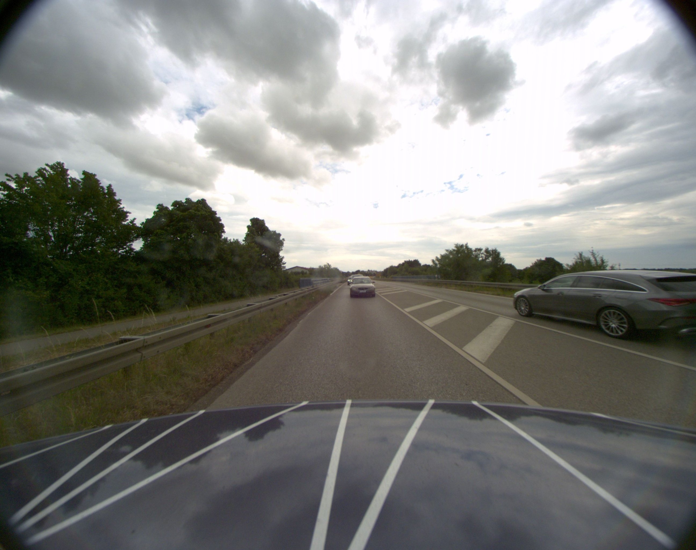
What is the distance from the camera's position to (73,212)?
41.5ft

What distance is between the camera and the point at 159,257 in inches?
575

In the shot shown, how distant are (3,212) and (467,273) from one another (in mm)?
32138

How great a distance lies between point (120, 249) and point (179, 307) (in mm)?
4784

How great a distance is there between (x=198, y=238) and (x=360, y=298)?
442 inches

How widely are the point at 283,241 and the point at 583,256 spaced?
22466 mm

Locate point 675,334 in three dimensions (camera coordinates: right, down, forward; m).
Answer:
(5.55, 0.96, 4.15)

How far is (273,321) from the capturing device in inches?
312

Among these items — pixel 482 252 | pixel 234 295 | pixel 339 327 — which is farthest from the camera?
pixel 482 252

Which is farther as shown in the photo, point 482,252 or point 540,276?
point 540,276

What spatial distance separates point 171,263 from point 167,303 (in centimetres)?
259

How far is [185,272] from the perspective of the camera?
16.0 meters

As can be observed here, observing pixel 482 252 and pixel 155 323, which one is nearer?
pixel 155 323

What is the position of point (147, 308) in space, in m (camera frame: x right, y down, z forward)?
(-11.50, 1.77, 13.93)

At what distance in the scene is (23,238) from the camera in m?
10.6

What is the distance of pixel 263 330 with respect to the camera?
6797mm

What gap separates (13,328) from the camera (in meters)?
9.04

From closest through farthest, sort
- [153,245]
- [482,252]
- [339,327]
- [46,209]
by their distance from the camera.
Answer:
[339,327] < [46,209] < [153,245] < [482,252]

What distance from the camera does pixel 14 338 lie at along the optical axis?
9.32 meters

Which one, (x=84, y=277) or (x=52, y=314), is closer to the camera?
(x=52, y=314)

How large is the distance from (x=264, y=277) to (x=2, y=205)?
14.3 metres

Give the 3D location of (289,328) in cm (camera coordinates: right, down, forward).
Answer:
(-191, 160, 780)

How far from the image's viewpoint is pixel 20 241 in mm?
9670
